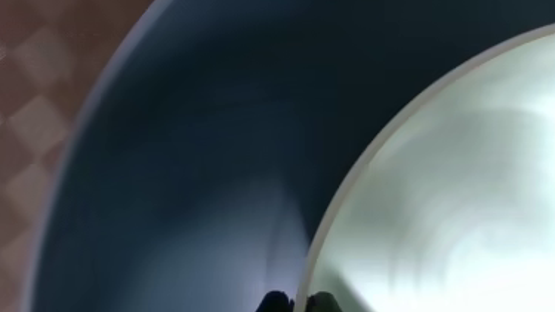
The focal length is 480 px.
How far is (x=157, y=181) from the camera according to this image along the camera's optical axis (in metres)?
0.10

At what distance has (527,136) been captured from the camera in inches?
4.56

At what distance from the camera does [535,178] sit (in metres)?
0.12

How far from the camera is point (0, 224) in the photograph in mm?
129

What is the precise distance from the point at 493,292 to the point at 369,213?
0.04 metres

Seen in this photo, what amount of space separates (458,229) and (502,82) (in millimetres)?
39

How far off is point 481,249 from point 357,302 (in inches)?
1.38

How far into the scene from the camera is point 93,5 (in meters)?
0.12

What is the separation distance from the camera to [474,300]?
0.12 metres

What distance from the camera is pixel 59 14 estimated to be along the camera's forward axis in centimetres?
12.3

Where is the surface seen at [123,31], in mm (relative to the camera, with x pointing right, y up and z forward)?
(-39, 32, 124)

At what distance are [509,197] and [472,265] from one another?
0.065 ft

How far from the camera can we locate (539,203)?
120mm

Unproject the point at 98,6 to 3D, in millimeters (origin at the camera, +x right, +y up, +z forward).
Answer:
(-46, 38, 123)

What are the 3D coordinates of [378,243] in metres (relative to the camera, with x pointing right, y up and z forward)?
(0.025, -0.021, 0.117)

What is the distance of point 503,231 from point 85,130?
0.10 m

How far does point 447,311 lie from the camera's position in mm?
124

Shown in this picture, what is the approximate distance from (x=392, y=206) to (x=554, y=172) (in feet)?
0.14
